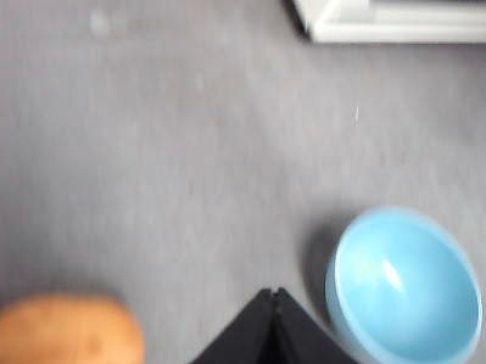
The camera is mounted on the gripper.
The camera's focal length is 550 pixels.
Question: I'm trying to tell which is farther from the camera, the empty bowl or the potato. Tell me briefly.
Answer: I'd go with the empty bowl.

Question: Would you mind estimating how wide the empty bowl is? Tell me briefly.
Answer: About 121 millimeters across.

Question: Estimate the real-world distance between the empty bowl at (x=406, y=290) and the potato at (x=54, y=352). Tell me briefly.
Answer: Around 272 millimeters.

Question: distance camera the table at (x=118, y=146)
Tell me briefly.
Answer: Looks like 428 millimeters.

